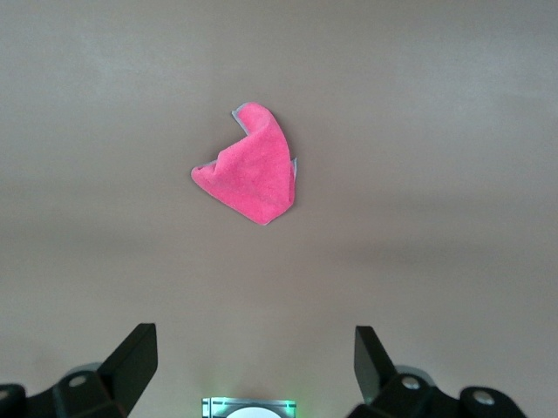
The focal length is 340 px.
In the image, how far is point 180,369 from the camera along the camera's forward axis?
67.9cm

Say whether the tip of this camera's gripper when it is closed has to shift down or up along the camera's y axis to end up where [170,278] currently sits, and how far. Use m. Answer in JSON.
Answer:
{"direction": "down", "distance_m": 0.066}

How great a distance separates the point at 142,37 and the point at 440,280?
0.660m

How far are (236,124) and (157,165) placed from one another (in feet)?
0.495

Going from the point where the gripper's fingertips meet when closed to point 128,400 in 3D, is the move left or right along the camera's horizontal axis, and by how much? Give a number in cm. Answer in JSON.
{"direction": "left", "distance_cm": 4.5}

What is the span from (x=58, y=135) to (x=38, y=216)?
15.2 centimetres

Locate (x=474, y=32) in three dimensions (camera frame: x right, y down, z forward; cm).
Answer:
(29.9, -27.5, 51.7)

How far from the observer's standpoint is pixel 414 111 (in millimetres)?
547

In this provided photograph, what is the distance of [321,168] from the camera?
0.572 metres

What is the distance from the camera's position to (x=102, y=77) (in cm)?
52.8

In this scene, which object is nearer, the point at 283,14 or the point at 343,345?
the point at 283,14

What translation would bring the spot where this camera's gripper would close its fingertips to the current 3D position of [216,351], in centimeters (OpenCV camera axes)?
(-11.8, 22.1, 50.5)

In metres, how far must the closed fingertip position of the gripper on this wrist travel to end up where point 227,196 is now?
0.415

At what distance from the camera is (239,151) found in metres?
0.511

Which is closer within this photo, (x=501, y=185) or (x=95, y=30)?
(x=95, y=30)

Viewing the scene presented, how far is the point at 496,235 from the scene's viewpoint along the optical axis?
60.7cm

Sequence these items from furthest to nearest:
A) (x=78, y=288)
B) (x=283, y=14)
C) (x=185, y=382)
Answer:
(x=185, y=382) > (x=78, y=288) > (x=283, y=14)

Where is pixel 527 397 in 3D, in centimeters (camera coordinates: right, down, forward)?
(51.8, 39.5, 70.6)

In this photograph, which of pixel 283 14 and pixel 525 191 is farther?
pixel 525 191

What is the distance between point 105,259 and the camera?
61.3 cm

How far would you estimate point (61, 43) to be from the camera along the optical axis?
1.689 ft

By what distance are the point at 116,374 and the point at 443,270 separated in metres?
0.626

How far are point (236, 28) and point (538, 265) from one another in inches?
26.63

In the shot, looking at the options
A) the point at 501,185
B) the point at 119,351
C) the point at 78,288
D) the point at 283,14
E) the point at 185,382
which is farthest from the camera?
the point at 185,382

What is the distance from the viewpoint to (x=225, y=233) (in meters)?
0.602

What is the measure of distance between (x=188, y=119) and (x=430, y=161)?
1.341 feet

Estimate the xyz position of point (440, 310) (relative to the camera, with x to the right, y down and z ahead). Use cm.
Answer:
(30.8, 19.4, 64.7)
